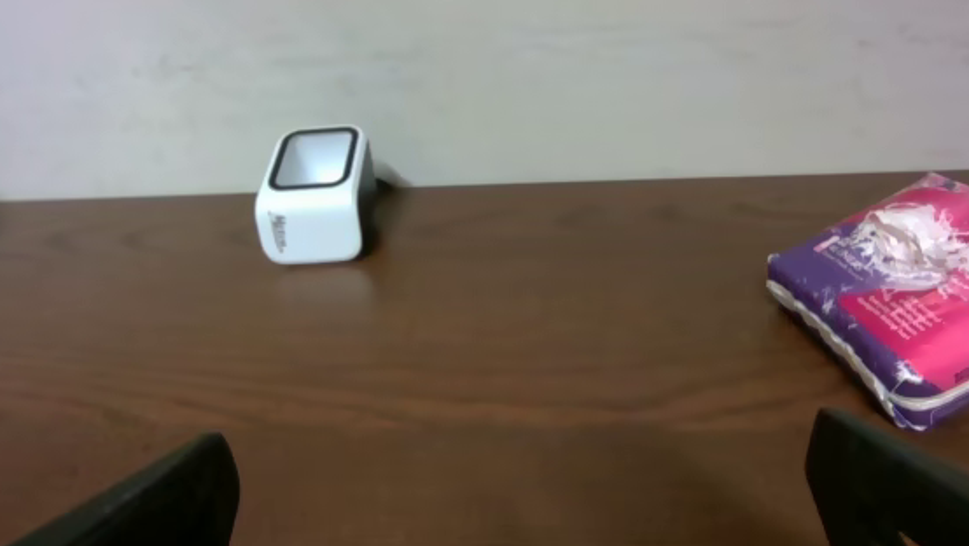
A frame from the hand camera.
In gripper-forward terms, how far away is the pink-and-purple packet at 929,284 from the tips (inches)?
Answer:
7.6 inches
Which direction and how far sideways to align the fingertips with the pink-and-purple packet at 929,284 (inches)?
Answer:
right: 8.7 inches
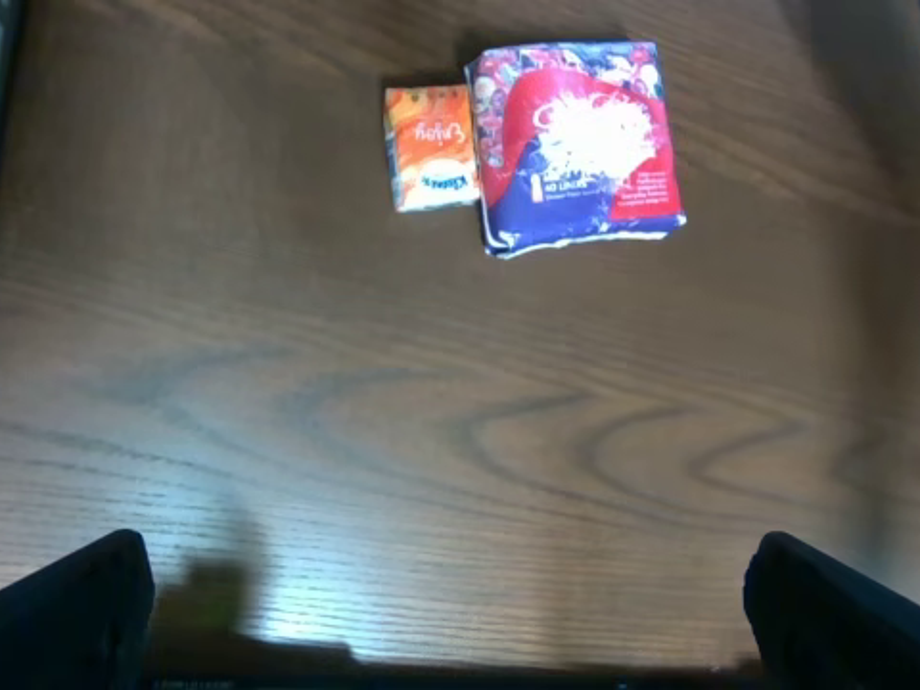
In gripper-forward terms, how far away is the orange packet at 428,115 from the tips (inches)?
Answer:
13.5 inches
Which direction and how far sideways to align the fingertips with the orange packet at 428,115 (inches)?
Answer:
left: 0.4 inches
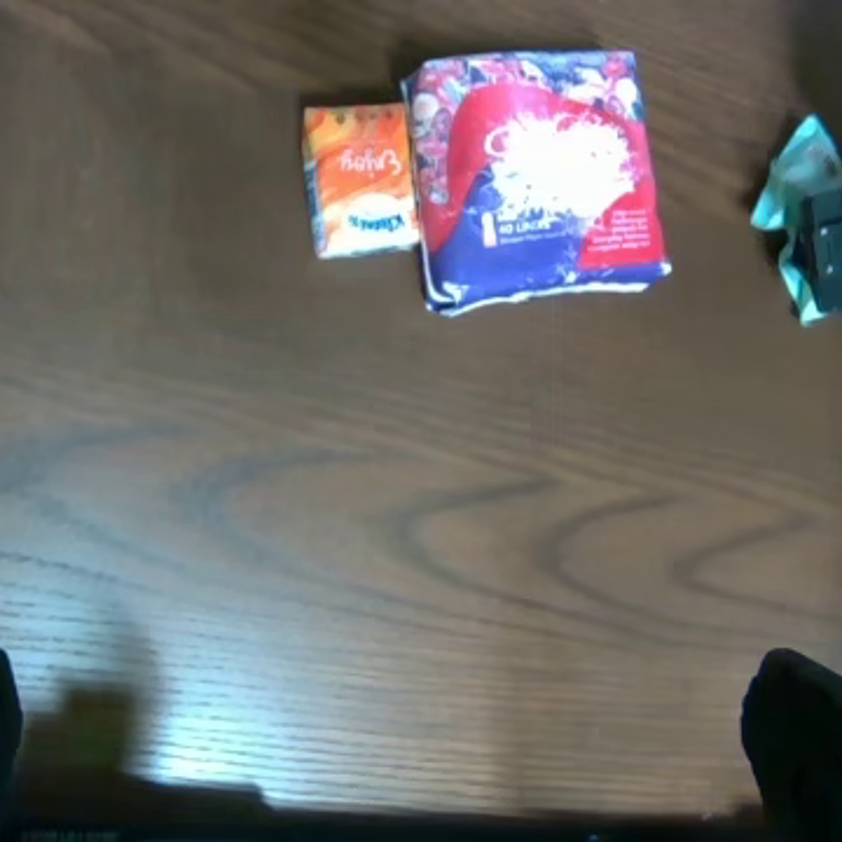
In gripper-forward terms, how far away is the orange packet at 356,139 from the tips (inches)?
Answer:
13.5 inches
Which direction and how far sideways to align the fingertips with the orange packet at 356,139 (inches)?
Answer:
left: 0.4 inches
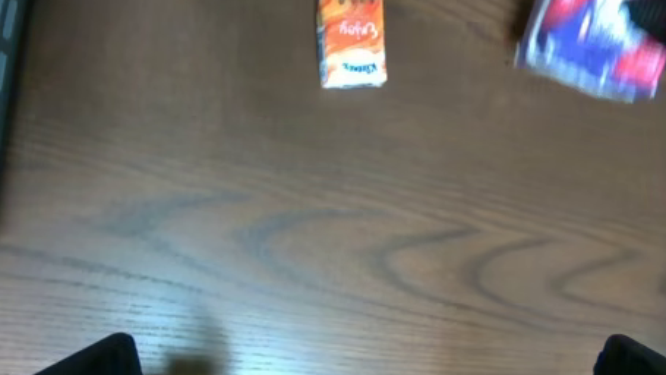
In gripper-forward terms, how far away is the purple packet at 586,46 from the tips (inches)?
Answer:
15.1 inches
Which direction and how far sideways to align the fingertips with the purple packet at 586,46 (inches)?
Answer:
right: 8.1 inches
